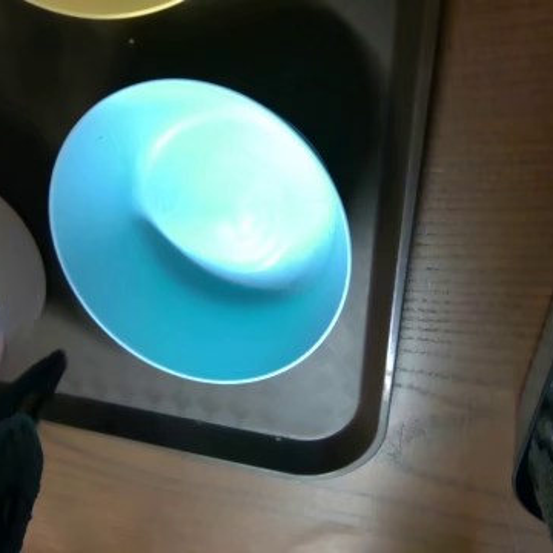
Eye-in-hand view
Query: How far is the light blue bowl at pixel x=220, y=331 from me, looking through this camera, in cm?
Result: The depth of the light blue bowl at pixel x=220, y=331 is 22.8 centimetres.
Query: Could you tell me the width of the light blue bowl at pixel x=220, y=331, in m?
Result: For the light blue bowl at pixel x=220, y=331, the width is 0.117 metres.
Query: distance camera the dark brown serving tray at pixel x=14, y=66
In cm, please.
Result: From where the picture was taken, the dark brown serving tray at pixel x=14, y=66 is about 22.3 centimetres away.
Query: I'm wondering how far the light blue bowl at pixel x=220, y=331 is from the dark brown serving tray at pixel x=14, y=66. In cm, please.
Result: A string stretched from the dark brown serving tray at pixel x=14, y=66 to the light blue bowl at pixel x=220, y=331 would measure 15.1 centimetres.
